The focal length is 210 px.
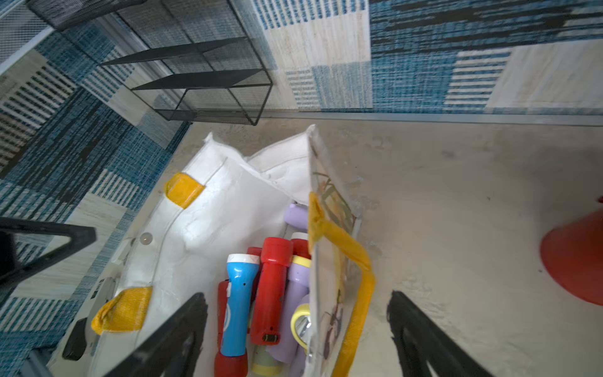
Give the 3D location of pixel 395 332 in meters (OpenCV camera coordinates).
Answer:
(0.042, 0.058, 0.091)

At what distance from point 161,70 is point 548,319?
944 millimetres

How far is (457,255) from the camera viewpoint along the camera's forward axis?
0.315 meters

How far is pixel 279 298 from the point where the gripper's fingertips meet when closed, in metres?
0.190

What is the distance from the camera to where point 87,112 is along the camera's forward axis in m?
0.544

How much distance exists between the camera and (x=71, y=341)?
44.2 centimetres

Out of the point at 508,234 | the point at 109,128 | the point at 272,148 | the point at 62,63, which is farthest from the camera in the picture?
the point at 109,128

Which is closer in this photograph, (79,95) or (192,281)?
(192,281)

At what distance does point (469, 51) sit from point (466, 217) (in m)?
0.250

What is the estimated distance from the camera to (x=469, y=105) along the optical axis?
0.414 m

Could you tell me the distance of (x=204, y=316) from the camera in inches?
3.77

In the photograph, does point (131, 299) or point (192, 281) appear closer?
point (131, 299)

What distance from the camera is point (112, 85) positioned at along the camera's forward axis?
58.2 centimetres

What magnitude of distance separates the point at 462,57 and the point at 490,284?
33.2 cm

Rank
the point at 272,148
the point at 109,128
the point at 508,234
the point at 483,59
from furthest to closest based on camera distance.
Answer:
the point at 109,128
the point at 483,59
the point at 508,234
the point at 272,148

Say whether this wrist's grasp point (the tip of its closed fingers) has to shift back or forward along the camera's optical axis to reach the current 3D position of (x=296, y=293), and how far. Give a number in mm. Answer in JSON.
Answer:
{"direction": "forward", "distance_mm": 174}

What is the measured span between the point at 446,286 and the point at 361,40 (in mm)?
407

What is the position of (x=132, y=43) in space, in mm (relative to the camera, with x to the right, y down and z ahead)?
(-450, -364, 573)

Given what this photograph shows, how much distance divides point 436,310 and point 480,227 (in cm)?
13.4

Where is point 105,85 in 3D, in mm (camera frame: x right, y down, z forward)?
(-519, -255, 569)

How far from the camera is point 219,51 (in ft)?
1.715

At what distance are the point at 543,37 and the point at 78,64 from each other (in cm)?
91.6

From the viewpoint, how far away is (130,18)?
51.9cm

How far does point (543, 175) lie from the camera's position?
322mm

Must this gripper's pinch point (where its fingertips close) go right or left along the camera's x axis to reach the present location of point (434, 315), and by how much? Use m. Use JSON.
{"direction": "right", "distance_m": 0.190}

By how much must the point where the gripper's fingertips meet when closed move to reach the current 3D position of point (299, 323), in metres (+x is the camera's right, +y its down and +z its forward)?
(0.001, 0.085, 0.132)

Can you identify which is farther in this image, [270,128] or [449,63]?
[270,128]
